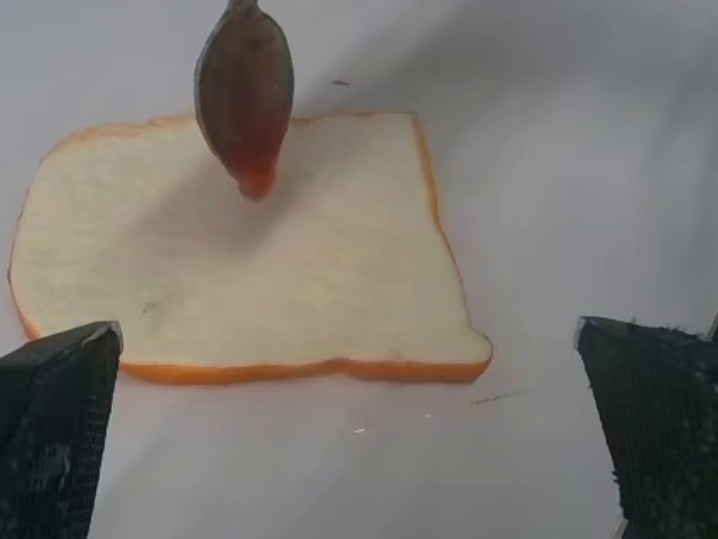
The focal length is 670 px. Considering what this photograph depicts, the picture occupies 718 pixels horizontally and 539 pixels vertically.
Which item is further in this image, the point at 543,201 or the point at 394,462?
the point at 543,201

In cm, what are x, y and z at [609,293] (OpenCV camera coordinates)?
(8.0, 0.8, 22.4)

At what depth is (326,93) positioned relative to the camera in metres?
0.274

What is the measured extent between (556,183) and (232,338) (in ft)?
0.457

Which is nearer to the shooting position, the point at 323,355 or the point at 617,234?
the point at 323,355

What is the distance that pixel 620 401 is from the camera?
0.309ft

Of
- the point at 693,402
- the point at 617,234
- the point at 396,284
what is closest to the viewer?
the point at 693,402

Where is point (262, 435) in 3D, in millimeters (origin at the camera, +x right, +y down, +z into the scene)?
(-26, 44, 176)

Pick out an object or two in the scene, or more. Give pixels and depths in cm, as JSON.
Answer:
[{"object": "spoon", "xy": [245, 59], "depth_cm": 15.8}, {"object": "bread slice", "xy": [245, 255], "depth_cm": 20.2}]

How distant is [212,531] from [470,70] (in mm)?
221

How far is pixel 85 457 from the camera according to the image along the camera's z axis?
8.1cm

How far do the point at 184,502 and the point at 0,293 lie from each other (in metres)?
0.090

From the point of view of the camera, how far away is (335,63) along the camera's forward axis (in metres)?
0.289

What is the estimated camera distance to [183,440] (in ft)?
0.564

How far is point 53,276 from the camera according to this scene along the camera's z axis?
188mm

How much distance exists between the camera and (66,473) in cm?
7.5

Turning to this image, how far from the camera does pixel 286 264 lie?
203 millimetres

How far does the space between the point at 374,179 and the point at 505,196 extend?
0.051m
